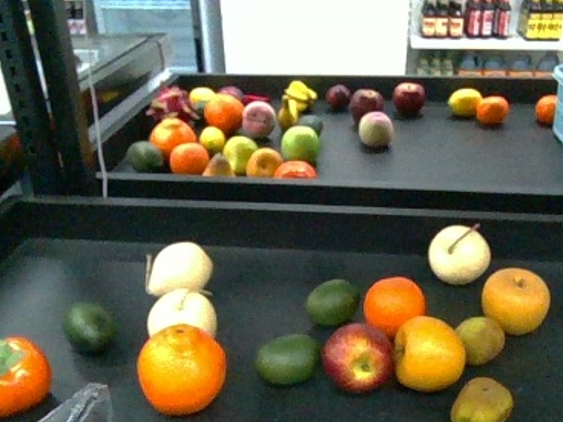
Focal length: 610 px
Q: The golden round fruit at (x=516, y=300) and point (x=25, y=86): which is further from the camera?
A: Comparing how far the golden round fruit at (x=516, y=300) and point (x=25, y=86) are from the camera, the farther is point (x=25, y=86).
Q: Work out how far the lemon at (x=464, y=102) is from the camera's viewpoint.
A: In camera coordinates, the lemon at (x=464, y=102) has a depth of 62.7in.
Q: Compute the depth of point (x=427, y=92) in camera coordinates.
A: The depth of point (x=427, y=92) is 67.9in.
Q: Has point (x=422, y=369) got more than 64in of space between it and the camera? Yes or no?
A: No
Q: If you measured from the camera, would point (x=289, y=410) or point (x=437, y=273) be closer?
A: From the camera's viewpoint, the closer of point (x=289, y=410) and point (x=437, y=273) is point (x=289, y=410).
Q: So how far is point (x=422, y=369) from the lemon at (x=464, y=102)?
A: Taking depth into account, point (x=422, y=369) and the lemon at (x=464, y=102) are 42.6in apart.
Q: distance from camera to point (x=237, y=332)?
A: The depth at point (x=237, y=332) is 31.9in.
Q: In the actual world, point (x=437, y=273) is how far from the golden round fruit at (x=516, y=300)?
A: The straight-line distance between point (x=437, y=273) and the golden round fruit at (x=516, y=300) is 6.0in.
